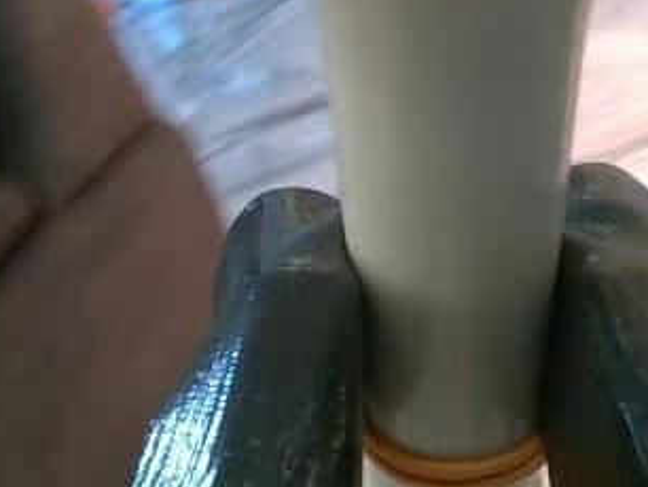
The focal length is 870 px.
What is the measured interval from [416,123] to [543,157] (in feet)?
0.04

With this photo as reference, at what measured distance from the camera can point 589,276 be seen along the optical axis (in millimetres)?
73

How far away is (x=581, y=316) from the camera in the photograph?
71 millimetres

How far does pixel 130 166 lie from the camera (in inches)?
36.27

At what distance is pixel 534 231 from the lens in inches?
2.98

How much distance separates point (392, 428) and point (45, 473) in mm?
832

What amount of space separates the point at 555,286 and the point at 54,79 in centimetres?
83.5

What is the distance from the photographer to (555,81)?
0.230 ft

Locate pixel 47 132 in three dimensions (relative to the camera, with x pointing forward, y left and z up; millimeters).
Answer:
(850, 266, 108)

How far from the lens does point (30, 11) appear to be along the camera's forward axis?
0.83 meters

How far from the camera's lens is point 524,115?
2.72 inches

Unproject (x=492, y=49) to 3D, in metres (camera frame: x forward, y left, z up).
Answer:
(0.063, -0.013, 0.014)

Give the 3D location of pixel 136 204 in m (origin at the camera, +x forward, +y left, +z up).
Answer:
(0.922, 0.195, 0.042)

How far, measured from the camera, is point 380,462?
0.10 m

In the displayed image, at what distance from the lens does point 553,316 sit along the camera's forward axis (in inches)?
3.14
